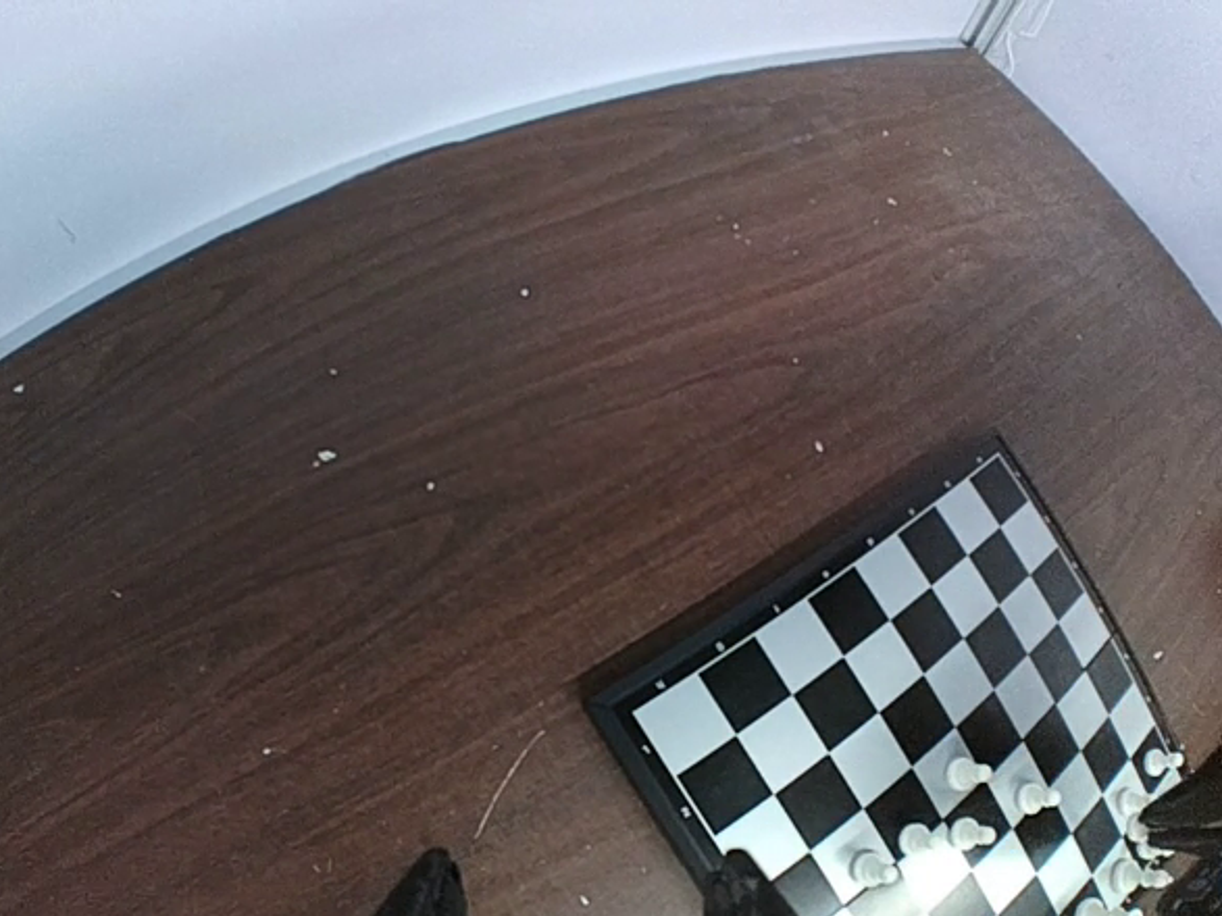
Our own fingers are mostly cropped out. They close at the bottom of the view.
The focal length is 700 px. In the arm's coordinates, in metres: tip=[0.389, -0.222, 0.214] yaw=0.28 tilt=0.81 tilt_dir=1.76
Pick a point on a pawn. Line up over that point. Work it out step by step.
Pawn: at (1033, 796)
Going straight down, the gripper lands at: (542, 823)
Gap right in the picture ≈ 0.241 m
Gap up in the picture ≈ -0.007 m, after correcting for the viewing angle (in raw pixels, the point is above the landing spot)
Picture right, in the arm's axes = (cos(yaw), sin(yaw)) = (cos(0.28), sin(0.28)) = (0.961, 0.276)
Picture up, in the arm's axes = (-sin(yaw), cos(yaw)) = (-0.276, 0.961)
Move = gap right × picture right + gap up × picture up = 0.241 × (0.961, 0.276) + (-0.007) × (-0.276, 0.961) = (0.234, 0.060) m
Target = tip + move = (0.389, -0.222) + (0.234, 0.060) = (0.623, -0.162) m
Length of the move = √(0.234² + 0.060²) = 0.242 m
Lined up already (within 0.02 m)? 0.242 ≥ 0.02, so no
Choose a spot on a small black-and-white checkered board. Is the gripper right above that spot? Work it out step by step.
Small black-and-white checkered board: at (794, 733)
Going straight down, the gripper lands at: (542, 823)
Gap right in the picture ≈ 0.108 m
Gap up in the picture ≈ 0.036 m
Picture right, in the arm's axes = (cos(yaw), sin(yaw)) = (cos(0.28), sin(0.28)) = (0.961, 0.276)
Picture up, in the arm's axes = (-sin(yaw), cos(yaw)) = (-0.276, 0.961)
Move = gap right × picture right + gap up × picture up = 0.108 × (0.961, 0.276) + 0.036 × (-0.276, 0.961) = (0.094, 0.064) m
Target = tip + move = (0.389, -0.222) + (0.094, 0.064) = (0.483, -0.158) m
Length of the move = √(0.094² + 0.064²) = 0.114 m
Lined up (within 0.02 m)? 0.114 ≥ 0.02, so no
